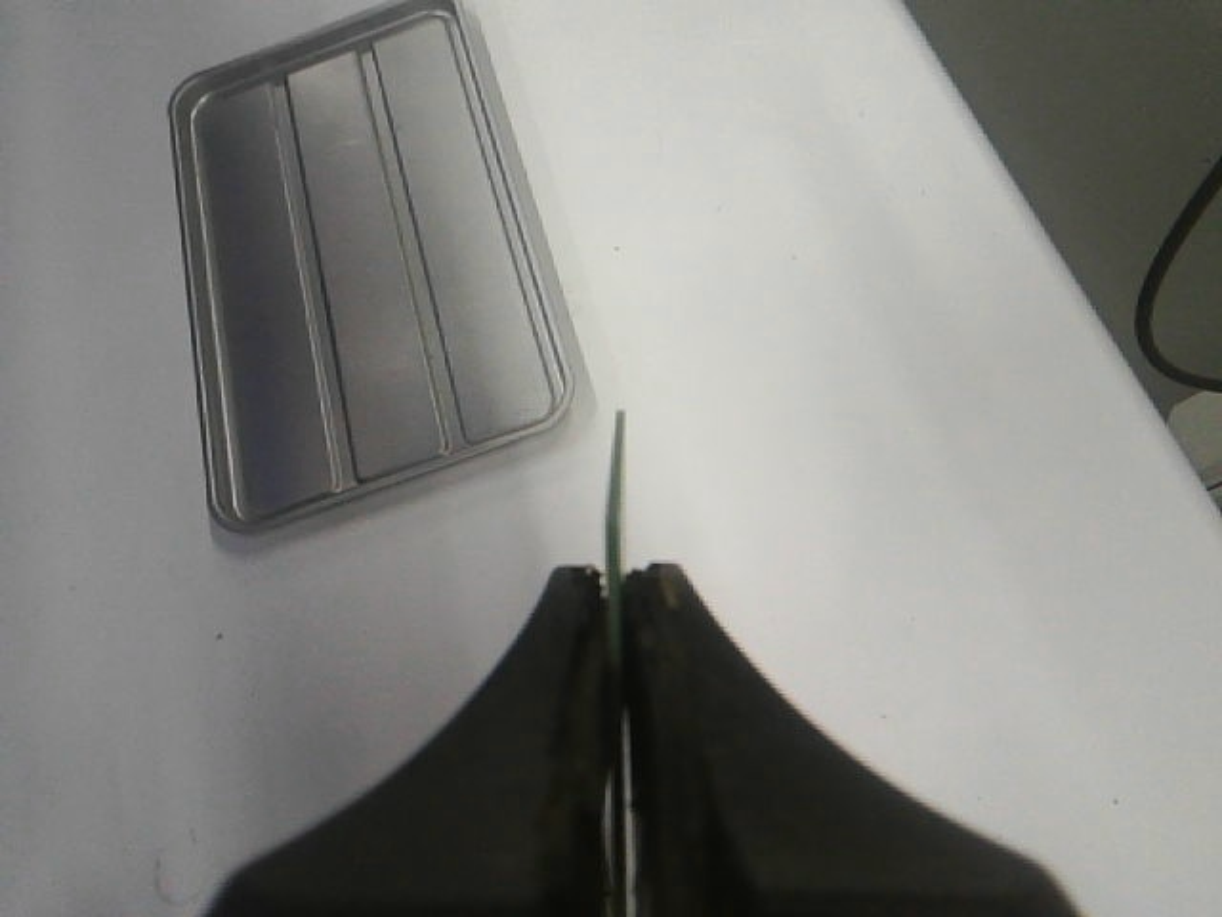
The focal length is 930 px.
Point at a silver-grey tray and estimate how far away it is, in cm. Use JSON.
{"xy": [375, 297], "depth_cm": 38.8}
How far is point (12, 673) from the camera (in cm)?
35.3
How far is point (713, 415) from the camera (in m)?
0.34
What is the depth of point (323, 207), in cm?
41.2
